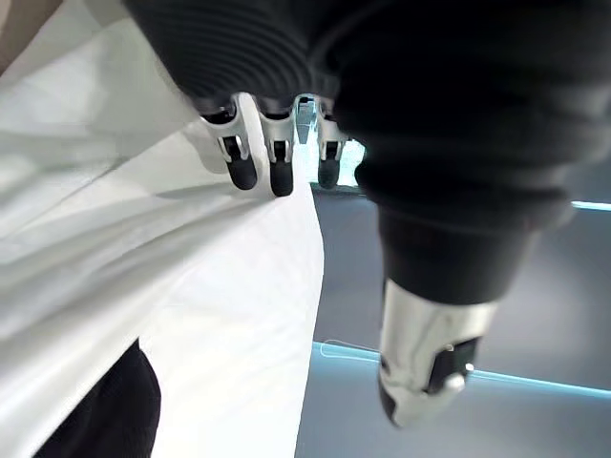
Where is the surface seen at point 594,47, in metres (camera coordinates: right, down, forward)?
(0.040, -0.027, 0.040)

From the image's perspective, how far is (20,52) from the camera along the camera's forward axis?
0.13m

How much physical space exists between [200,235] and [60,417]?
10.9cm

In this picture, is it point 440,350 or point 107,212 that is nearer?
point 440,350

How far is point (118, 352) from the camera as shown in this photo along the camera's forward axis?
0.15m

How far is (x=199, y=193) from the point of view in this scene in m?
0.20

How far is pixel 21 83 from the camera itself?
0.13 meters

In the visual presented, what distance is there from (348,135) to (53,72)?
169 millimetres

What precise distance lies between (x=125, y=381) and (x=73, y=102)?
6.87 inches

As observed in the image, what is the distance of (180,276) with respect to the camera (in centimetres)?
17.2

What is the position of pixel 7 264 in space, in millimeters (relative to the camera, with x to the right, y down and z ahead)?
(-142, 12, 132)

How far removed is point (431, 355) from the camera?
0.244 feet

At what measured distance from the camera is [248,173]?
0.535 feet

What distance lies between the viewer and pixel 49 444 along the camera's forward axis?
14.3 cm

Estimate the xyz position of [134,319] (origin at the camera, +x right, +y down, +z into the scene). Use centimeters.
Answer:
(-9.6, 4.3, 15.5)

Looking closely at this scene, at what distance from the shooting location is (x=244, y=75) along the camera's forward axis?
0.08 meters

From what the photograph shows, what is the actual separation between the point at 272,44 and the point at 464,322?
0.255 ft

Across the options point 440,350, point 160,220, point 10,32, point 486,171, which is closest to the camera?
point 486,171

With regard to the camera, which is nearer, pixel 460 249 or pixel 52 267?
pixel 460 249

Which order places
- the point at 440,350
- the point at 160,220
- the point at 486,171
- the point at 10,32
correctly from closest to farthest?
1. the point at 486,171
2. the point at 440,350
3. the point at 10,32
4. the point at 160,220

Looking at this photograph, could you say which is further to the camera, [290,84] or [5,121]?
[5,121]

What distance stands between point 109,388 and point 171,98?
19.5cm

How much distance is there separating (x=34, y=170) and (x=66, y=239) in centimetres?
3.6
